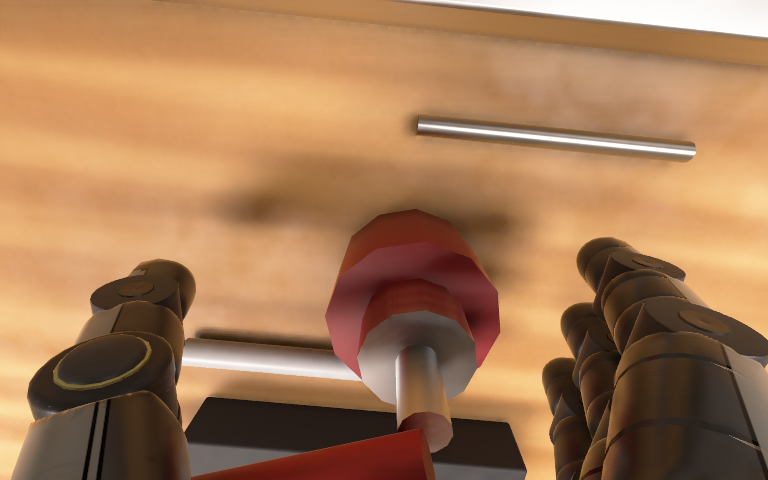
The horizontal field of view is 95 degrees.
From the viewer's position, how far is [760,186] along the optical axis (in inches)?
7.10

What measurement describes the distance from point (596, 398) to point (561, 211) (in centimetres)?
10.5

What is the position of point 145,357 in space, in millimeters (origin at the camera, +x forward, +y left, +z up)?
(90, 61, -30)

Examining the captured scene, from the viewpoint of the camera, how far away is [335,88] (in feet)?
0.549

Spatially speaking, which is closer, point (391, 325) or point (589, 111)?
point (391, 325)

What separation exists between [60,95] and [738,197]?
34.1cm

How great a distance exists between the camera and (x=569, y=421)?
0.436 ft

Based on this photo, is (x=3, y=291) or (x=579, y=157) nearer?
(x=579, y=157)

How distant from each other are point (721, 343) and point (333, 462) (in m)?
0.091

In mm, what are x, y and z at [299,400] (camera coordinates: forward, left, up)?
(232, 55, -105)

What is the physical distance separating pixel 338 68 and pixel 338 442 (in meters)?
0.203

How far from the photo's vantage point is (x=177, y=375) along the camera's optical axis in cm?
10.8

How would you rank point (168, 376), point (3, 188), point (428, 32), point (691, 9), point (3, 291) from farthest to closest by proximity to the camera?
point (3, 291)
point (3, 188)
point (428, 32)
point (691, 9)
point (168, 376)

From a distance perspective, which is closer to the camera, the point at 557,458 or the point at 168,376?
the point at 168,376

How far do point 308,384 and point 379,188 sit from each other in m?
0.135

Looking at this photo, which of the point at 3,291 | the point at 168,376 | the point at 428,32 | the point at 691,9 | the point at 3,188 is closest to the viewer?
the point at 168,376

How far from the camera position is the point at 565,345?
215 mm

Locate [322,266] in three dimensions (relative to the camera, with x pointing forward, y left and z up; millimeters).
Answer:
(199, 34, -15)

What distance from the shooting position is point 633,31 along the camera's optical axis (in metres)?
0.128

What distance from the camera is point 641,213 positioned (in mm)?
186

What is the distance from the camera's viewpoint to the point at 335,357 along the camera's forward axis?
20.7cm

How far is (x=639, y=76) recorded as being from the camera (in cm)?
16.4

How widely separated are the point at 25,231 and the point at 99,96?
0.091m
